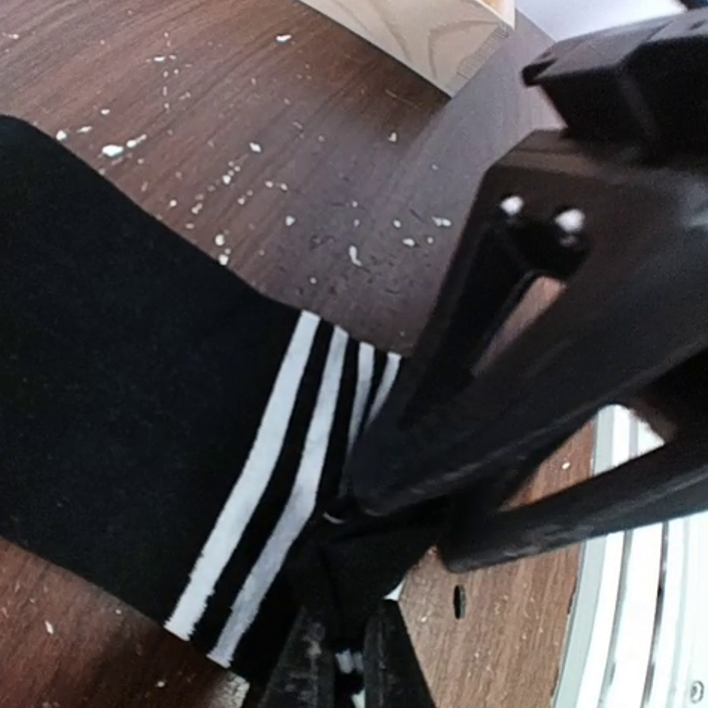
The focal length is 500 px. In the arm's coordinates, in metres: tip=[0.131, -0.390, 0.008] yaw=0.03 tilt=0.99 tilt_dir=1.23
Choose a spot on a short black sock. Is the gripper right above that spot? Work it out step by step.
Short black sock: at (78, 352)
Going straight down, the gripper lands at: (347, 620)
Gap right in the image: about -0.060 m
Gap up in the image: about 0.048 m
Image right, in the arm's axes = (cos(yaw), sin(yaw)) = (cos(0.03), sin(0.03)) = (1.000, 0.030)
Image up, in the arm's axes = (-sin(yaw), cos(yaw)) = (-0.030, 1.000)
Move = gap right * image right + gap up * image up = -0.060 * (1.000, 0.030) + 0.048 * (-0.030, 1.000) = (-0.061, 0.046) m
Target = tip + move = (0.131, -0.390) + (-0.061, 0.046) = (0.070, -0.344) m
Distance to move = sqrt((-0.061)^2 + 0.046^2) = 0.076 m
Lined up (within 0.02 m)? 0.076 >= 0.02, so no
